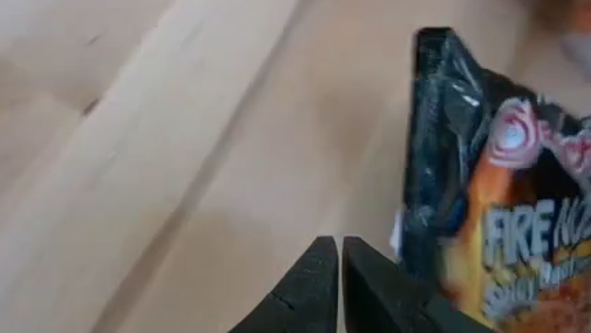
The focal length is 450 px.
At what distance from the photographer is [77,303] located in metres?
0.14

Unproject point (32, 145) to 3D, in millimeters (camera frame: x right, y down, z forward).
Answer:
(-79, -6, 133)

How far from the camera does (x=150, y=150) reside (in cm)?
14.6

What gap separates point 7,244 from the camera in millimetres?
129

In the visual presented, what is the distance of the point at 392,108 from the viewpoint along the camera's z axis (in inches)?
7.17

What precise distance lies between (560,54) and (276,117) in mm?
155

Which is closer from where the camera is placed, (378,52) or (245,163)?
(245,163)

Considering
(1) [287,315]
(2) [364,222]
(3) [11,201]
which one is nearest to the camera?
(1) [287,315]

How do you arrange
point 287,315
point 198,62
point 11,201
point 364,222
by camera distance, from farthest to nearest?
point 364,222, point 198,62, point 11,201, point 287,315

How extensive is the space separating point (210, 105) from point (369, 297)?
0.10 metres

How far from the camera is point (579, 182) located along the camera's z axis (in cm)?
16.4

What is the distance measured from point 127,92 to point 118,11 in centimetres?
2.6

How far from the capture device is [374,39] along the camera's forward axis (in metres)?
0.18

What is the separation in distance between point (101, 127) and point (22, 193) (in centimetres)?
3.0

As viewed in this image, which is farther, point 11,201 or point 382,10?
point 382,10

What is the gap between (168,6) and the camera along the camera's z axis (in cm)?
15.1

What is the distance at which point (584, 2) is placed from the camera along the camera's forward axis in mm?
207

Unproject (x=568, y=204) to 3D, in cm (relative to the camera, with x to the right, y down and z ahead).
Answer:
(10.1, 1.4, 16.3)

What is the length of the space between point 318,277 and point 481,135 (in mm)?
89

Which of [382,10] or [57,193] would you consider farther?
[382,10]

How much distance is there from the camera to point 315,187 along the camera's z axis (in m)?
0.17

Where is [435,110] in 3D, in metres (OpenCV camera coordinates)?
(0.043, -0.017, 0.136)

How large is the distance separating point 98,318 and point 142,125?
6.2cm
